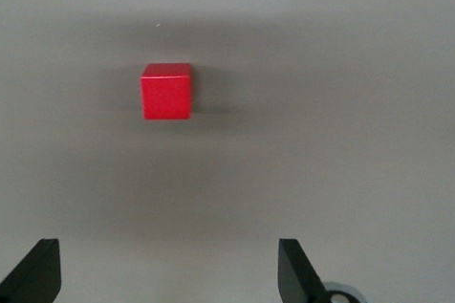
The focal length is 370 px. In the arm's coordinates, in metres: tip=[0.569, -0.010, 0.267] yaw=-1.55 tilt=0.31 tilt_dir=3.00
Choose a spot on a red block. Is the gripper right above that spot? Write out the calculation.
Red block: pixel (165, 81)
Spot straight below the gripper: (195, 68)
Offset right in the picture ≈ -0.028 m
Offset up in the picture ≈ 0.001 m
Picture right, in the arm's axes = (cos(yaw), sin(yaw)) = (cos(-1.55), sin(-1.55)) = (0.021, -1.000)
Picture up, in the arm's axes = (-sin(yaw), cos(yaw)) = (1.000, 0.021)
Move = offset right · picture right + offset up · picture up = -0.028 · (0.021, -1.000) + 0.001 · (1.000, 0.021) = (0.000, 0.028) m
New position = tip + move = (0.569, -0.010) + (0.000, 0.028) = (0.569, 0.018) m
Length of the move = √(0.000² + 0.028²) = 0.028 m
Lined up (within 0.02 m)? 0.028 ≥ 0.02, so no
